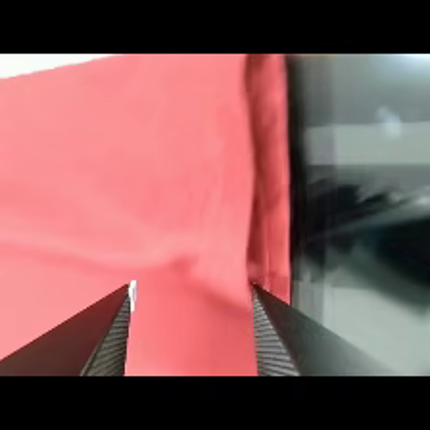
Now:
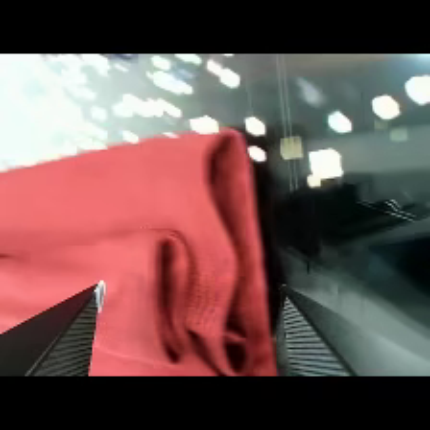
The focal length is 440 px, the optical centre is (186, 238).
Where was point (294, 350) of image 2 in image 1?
on the gripper
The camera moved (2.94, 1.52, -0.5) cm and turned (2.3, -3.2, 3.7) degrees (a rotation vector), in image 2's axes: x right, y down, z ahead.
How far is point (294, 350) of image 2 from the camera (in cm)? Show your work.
Match in image 1: it moves with the camera, so can't triangulate
Estimated depth ≈ 16.8 cm
